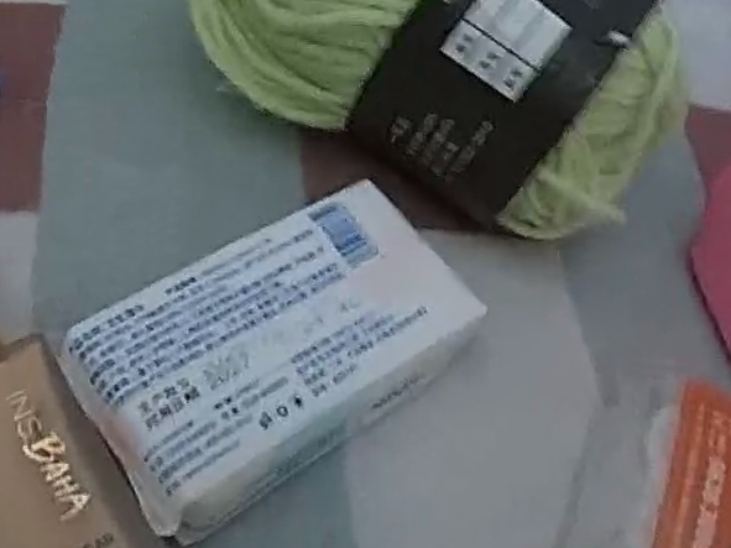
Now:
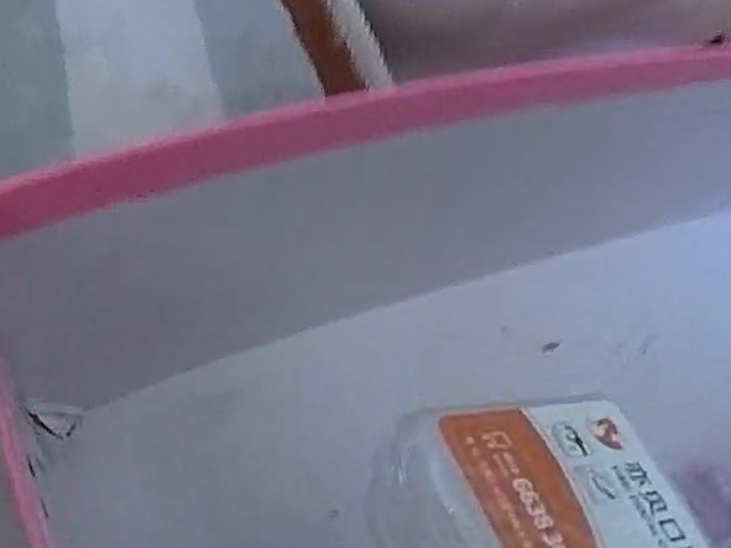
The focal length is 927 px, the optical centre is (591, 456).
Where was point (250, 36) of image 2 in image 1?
out of view
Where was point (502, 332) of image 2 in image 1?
out of view
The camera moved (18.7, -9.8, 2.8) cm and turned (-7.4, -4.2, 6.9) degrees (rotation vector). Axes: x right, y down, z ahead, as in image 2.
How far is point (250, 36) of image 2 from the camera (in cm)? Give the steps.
In image 1: out of view, so can't triangulate
Depth by eye ≈ 24.7 cm
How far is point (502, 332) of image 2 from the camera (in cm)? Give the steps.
In image 1: out of view, so can't triangulate
Depth by eye ≈ 29.7 cm
